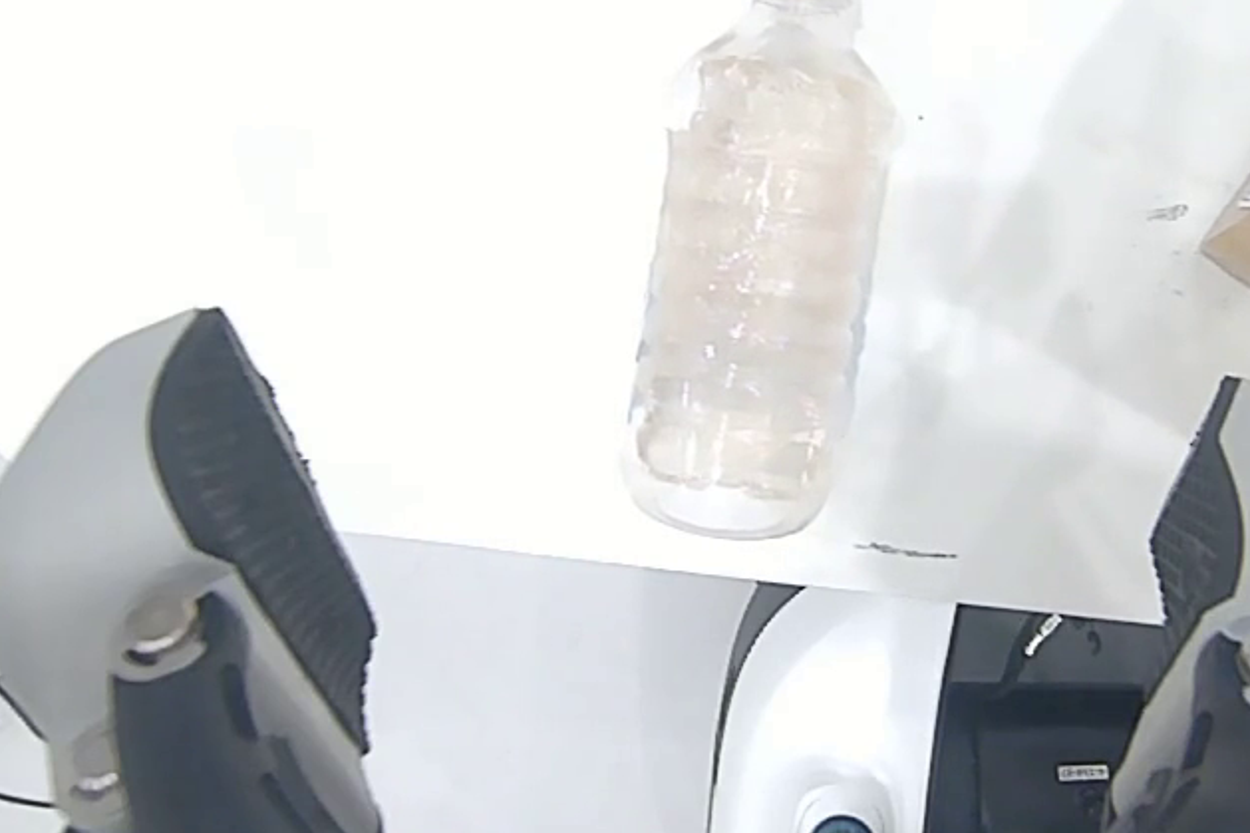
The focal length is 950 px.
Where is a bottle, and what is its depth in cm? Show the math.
Position in the image: (756, 257)
Opposite edges: (661, 209), (876, 246)
Size in pixels = sqrt((876 - 661)**2 + (246 - 209)**2) = 218 px
True size ~ 6.5 cm
Depth = focal length * true size / size in pixels = 950 * 6.5 / 218 = 28.3 cm
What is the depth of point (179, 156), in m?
0.326
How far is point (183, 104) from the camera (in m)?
0.322
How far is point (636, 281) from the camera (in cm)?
32.7
